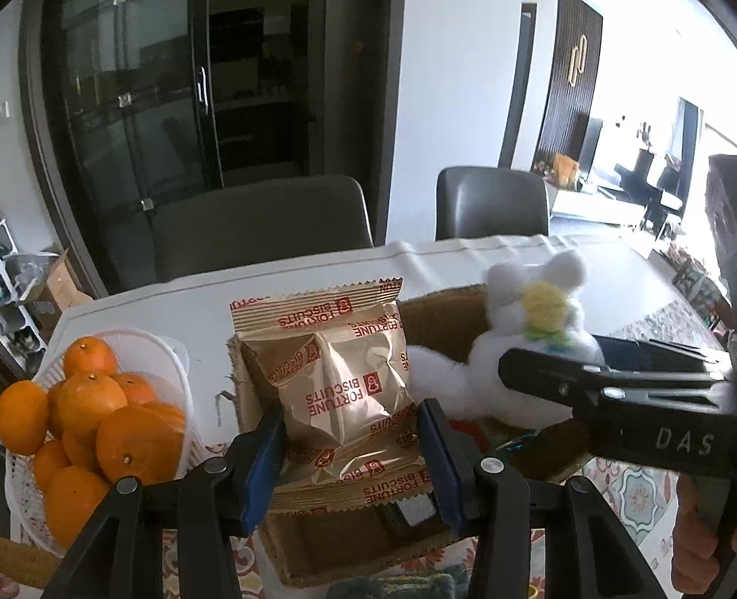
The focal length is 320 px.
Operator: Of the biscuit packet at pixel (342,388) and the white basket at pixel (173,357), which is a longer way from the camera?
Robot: the white basket
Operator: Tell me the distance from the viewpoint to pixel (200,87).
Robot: 885 mm
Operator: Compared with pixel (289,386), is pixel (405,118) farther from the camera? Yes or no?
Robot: yes
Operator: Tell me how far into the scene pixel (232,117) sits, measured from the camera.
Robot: 2356 mm
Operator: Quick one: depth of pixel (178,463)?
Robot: 176 mm
